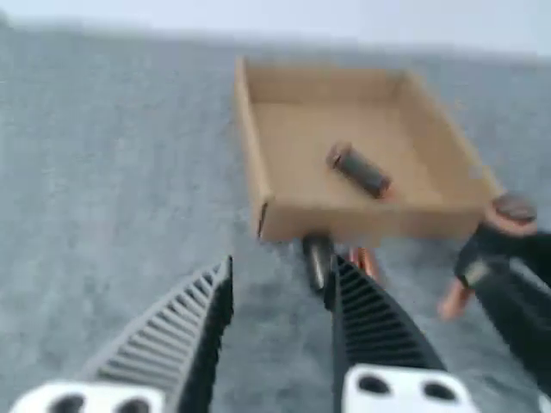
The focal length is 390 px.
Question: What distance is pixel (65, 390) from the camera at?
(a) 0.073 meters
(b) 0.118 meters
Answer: a

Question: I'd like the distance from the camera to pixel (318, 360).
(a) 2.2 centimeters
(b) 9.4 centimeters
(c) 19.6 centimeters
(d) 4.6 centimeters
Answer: c

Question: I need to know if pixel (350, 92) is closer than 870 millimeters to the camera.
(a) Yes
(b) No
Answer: a

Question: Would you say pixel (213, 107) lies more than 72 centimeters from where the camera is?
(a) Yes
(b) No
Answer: b

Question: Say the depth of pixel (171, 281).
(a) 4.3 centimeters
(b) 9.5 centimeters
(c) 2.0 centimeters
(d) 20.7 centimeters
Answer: d

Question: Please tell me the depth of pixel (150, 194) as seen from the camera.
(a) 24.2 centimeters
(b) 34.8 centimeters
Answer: a

